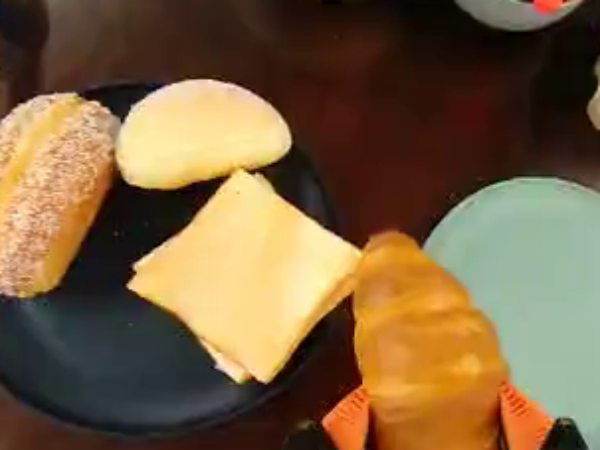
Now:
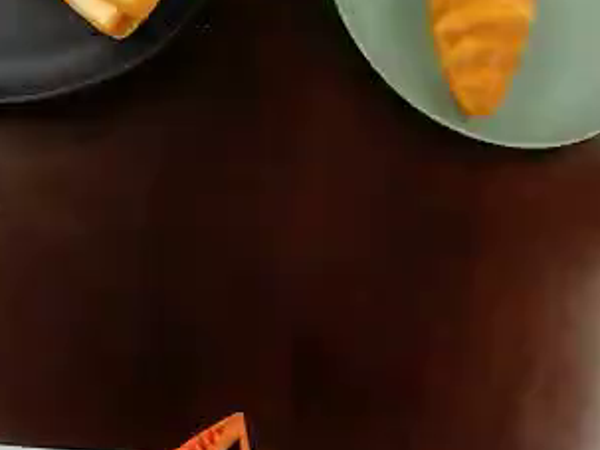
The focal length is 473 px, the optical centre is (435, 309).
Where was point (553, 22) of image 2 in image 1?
[579, 366]
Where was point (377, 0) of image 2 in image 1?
hidden
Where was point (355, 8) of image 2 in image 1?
hidden
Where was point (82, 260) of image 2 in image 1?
out of view
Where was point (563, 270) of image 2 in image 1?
out of view
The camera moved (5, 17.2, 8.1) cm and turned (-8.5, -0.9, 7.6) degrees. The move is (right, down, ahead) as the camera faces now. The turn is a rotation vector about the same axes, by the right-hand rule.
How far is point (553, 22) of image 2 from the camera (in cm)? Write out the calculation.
Match in image 1: (579, 366)
Lens distortion: small
With the camera's turn undone = (579, 366) rotated by (8.5, 0.9, -7.6) degrees = (588, 276)
Parallax in y = 276 - 22 = 254 px
Pixels from centre = 276 - 309 = -33 px
Depth = (focal length * move down - pixels from centre * move ahead) / parallax = (473 * 17.2 - (-33) * 8.1) / 254 = (8135.6 - (-267.3)) / 254 = 8402.9 / 254 = 33.1 cm
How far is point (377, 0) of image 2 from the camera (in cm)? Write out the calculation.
Match in image 1: hidden, so can't triangulate
Estimated depth ≈ 30.1 cm
